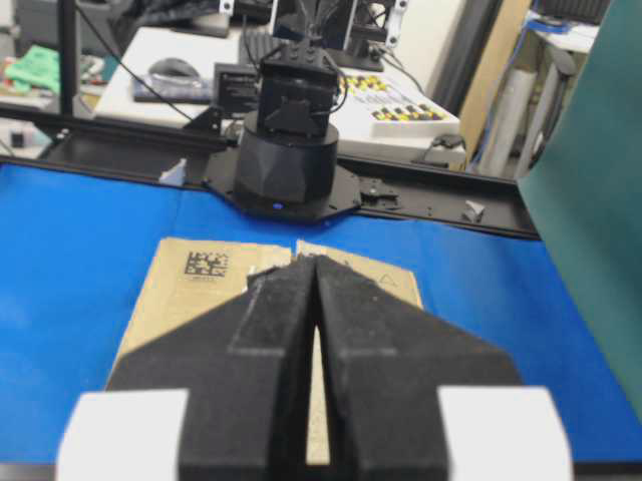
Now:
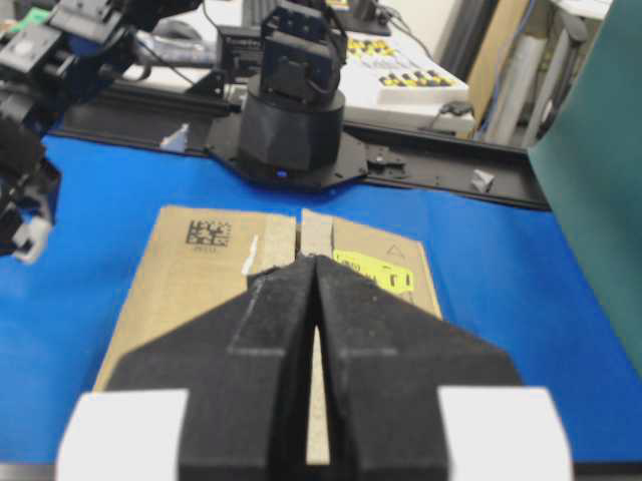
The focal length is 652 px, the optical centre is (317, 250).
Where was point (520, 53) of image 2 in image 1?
[511, 86]
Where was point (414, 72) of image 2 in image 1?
[406, 106]
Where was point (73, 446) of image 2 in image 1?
on the gripper
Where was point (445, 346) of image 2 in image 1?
on the gripper
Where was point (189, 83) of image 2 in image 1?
[187, 119]
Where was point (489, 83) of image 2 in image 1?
[480, 116]
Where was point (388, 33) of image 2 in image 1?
[381, 69]
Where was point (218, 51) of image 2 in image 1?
[215, 88]
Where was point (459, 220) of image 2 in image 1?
[451, 250]
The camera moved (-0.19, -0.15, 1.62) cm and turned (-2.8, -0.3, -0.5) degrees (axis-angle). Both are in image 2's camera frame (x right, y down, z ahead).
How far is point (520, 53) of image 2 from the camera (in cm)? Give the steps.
Same point in image 1: (511, 86)
Lens distortion: small
Without the rotation = (511, 86) rotated by (2.8, 0.3, 0.5) degrees = (519, 53)
Shift in x = 519 - 520 = -1 px, too small to triangulate
Depth ~ 241.3 cm
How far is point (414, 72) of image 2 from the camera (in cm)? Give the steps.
Same point in image 1: (406, 106)
Lens distortion: small
Without the rotation = (406, 106) rotated by (2.8, 0.3, 0.5) degrees = (412, 73)
Shift in x = 412 - 414 = -2 px, too small to triangulate
Depth ~ 125.6 cm
